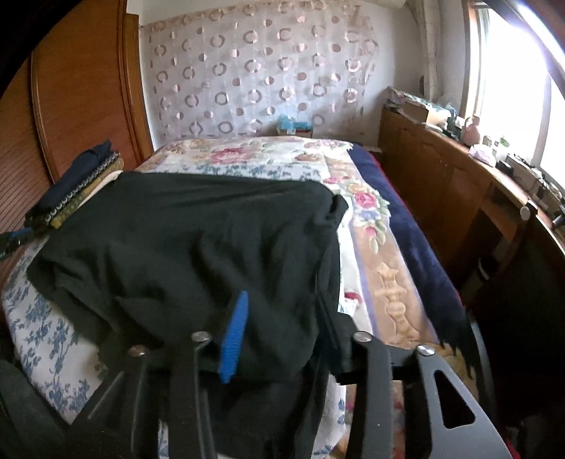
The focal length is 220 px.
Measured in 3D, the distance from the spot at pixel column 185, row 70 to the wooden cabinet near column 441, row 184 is 2.4 m.
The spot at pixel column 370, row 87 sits 1.6 m from the camera.
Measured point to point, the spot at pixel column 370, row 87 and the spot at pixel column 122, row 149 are 2.1 m apart.
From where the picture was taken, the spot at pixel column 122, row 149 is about 0.9 m away.
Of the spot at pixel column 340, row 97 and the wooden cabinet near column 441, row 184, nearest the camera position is the wooden cabinet near column 441, row 184.
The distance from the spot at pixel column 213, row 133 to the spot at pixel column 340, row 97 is 1.3 m.
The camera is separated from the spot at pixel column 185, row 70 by 1.5 m.
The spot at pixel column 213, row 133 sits 1.9 m from the camera.
